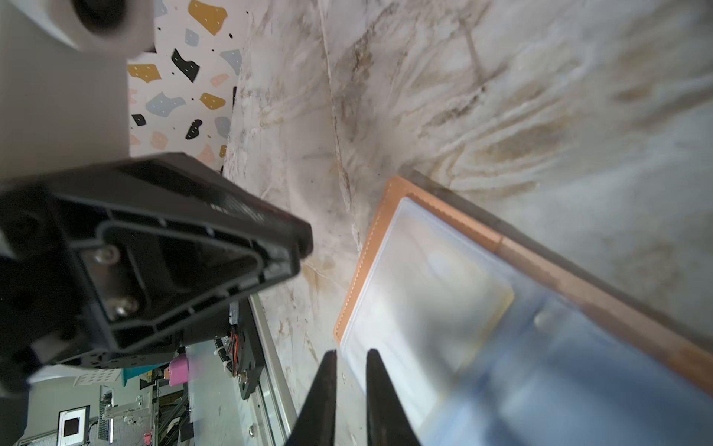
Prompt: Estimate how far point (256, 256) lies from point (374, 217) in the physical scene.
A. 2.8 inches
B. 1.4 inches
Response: A

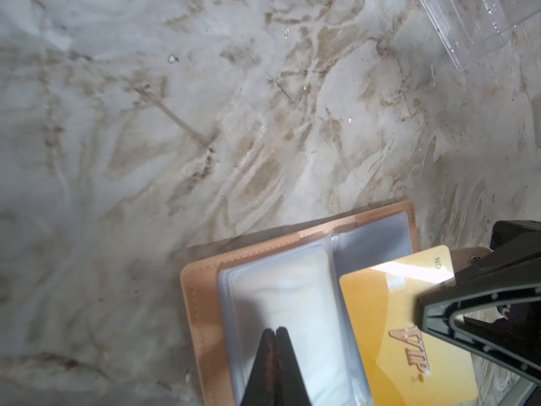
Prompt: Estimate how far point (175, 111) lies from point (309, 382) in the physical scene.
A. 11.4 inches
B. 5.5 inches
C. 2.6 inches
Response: B

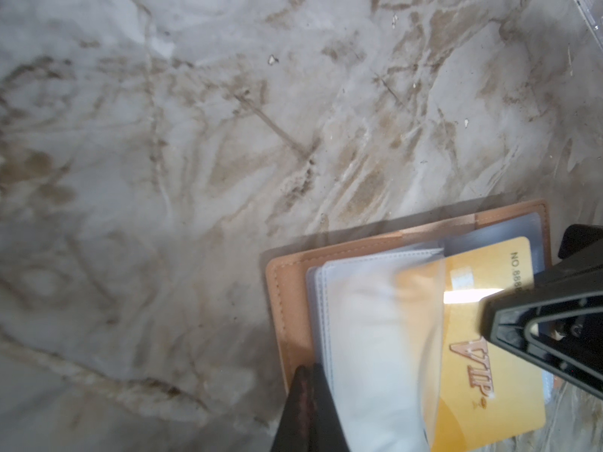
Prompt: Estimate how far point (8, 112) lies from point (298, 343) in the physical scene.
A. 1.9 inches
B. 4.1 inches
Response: B

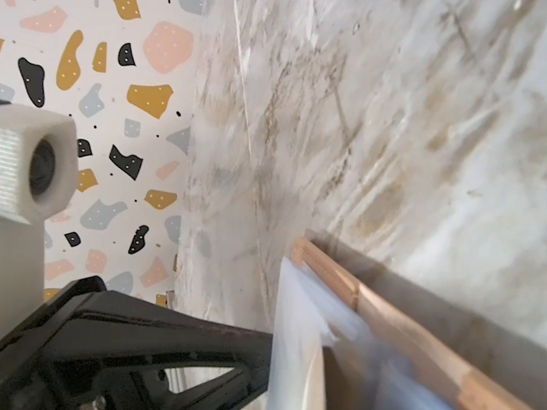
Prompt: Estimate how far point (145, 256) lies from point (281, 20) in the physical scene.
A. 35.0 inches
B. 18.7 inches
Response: B

